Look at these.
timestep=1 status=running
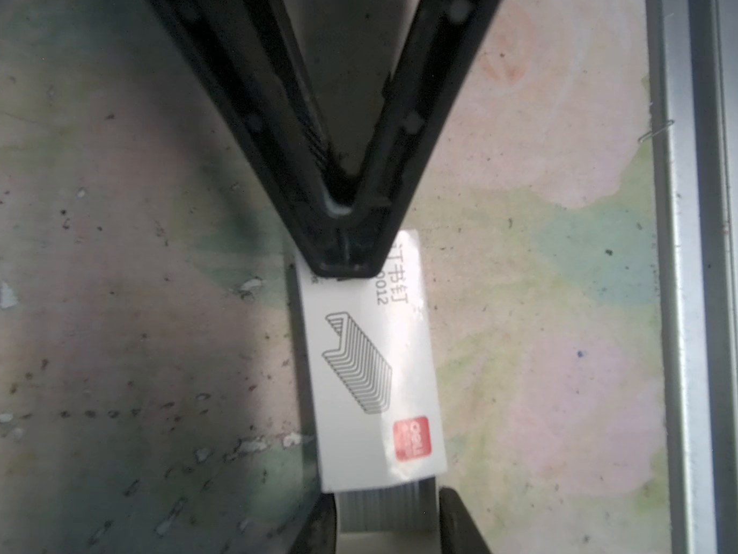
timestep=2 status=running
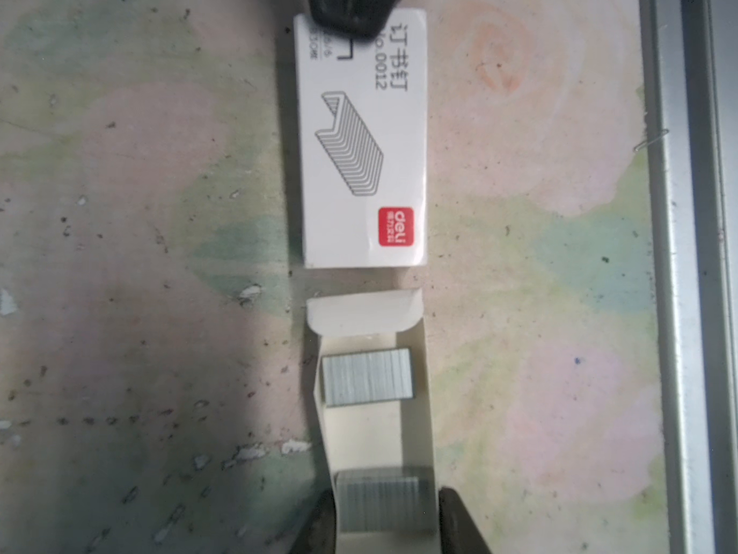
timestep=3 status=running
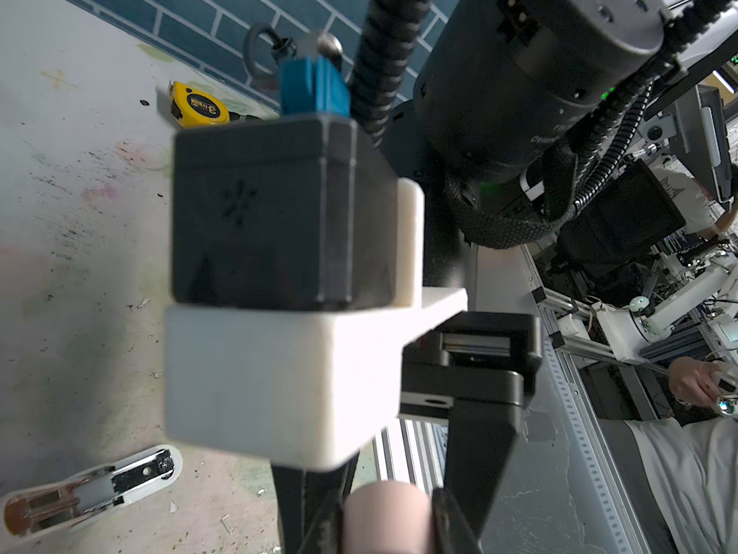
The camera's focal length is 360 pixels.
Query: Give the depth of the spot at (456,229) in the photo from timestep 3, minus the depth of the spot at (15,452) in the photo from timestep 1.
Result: 4.7 centimetres.
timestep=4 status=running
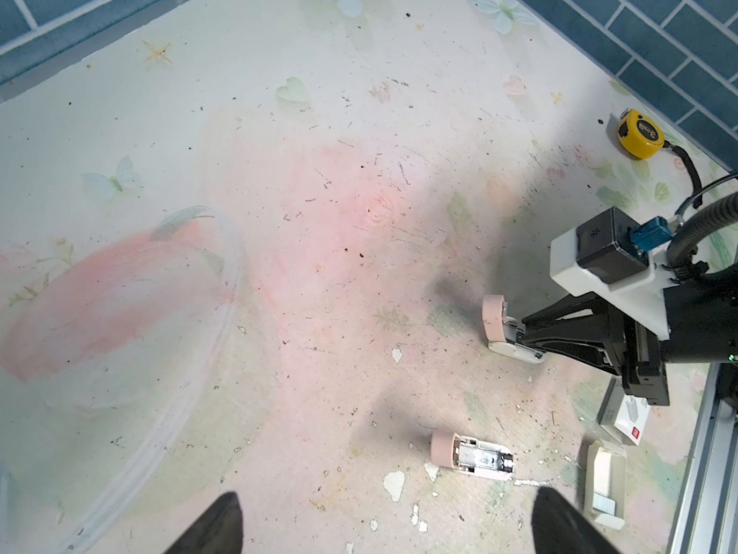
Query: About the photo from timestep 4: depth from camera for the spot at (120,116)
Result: Approximately 36.0 centimetres.
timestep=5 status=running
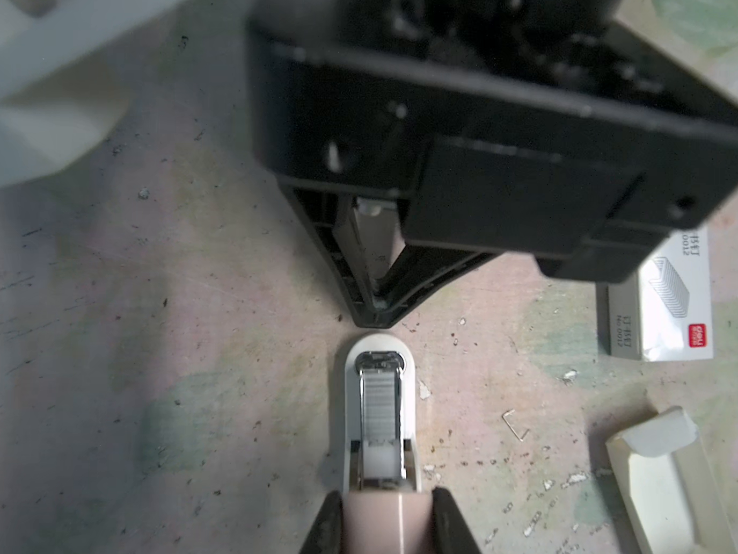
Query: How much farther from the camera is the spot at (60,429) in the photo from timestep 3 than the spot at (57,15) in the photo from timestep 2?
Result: 13.4 centimetres.
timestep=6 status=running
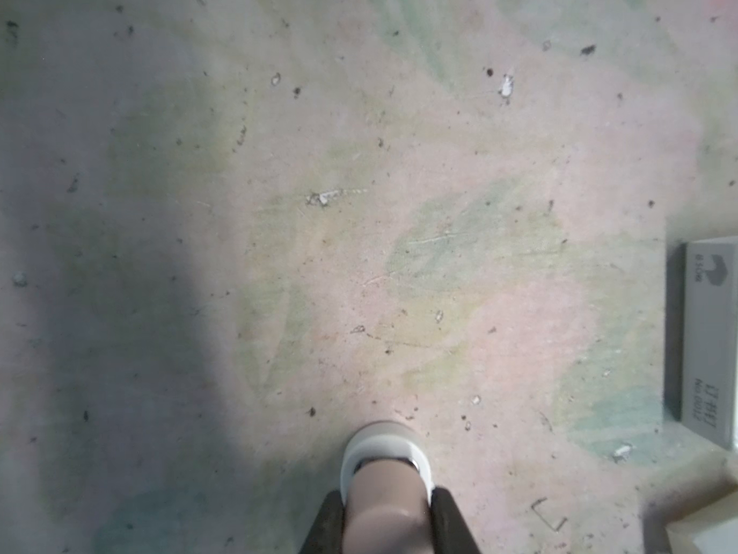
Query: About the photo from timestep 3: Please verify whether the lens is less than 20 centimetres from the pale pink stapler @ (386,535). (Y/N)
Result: Y.
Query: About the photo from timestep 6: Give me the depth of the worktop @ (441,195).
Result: Approximately 10.2 centimetres.
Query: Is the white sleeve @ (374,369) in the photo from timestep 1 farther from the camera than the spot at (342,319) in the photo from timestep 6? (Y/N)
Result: N.
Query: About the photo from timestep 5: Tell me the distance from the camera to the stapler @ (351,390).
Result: Approximately 13.9 centimetres.
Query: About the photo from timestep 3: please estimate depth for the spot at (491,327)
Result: Approximately 11.6 centimetres.
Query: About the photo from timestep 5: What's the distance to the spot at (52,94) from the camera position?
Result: Approximately 7.1 centimetres.
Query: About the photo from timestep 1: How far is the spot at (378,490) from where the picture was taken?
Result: Approximately 8.6 centimetres.
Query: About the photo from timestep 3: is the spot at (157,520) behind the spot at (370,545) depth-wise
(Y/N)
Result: Y.
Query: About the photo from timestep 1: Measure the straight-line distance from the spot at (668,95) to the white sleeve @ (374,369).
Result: Approximately 12.2 centimetres.
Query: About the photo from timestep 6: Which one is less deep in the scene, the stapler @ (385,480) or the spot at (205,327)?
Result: The stapler @ (385,480).
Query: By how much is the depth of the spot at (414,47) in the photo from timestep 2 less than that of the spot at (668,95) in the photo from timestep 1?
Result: 2.3 centimetres.
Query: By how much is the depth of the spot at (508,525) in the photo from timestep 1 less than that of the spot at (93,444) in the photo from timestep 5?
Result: 4.5 centimetres.
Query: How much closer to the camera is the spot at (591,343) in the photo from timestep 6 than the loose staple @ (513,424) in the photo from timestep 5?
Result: 4.0 centimetres.
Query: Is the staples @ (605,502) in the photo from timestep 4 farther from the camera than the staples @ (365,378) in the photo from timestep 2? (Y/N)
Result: Y.
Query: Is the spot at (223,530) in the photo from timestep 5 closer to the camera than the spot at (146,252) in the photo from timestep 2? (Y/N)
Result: N.
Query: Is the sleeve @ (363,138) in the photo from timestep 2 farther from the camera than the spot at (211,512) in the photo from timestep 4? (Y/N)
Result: N.
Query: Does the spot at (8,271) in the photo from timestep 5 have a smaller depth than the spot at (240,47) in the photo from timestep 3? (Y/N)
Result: Y.
